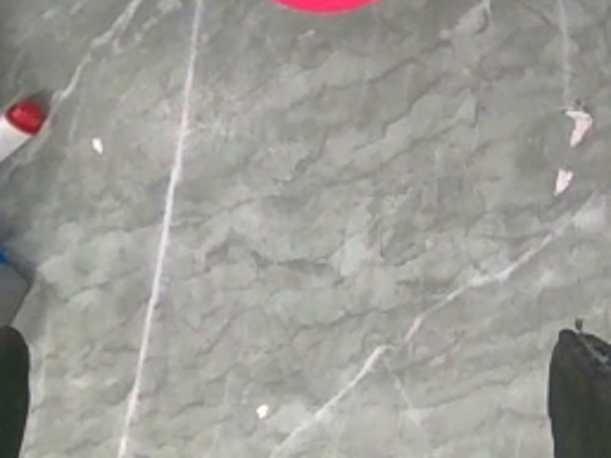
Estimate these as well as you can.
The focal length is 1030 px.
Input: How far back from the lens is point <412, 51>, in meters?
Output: around 0.303 meters
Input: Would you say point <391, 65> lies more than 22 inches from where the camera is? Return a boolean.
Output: false
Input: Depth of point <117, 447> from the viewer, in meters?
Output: around 0.354 meters
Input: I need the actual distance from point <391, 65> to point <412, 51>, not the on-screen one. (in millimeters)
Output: around 8 millimeters
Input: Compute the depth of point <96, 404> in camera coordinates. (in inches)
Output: around 14.1 inches
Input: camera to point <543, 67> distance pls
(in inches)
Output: around 11.2 inches
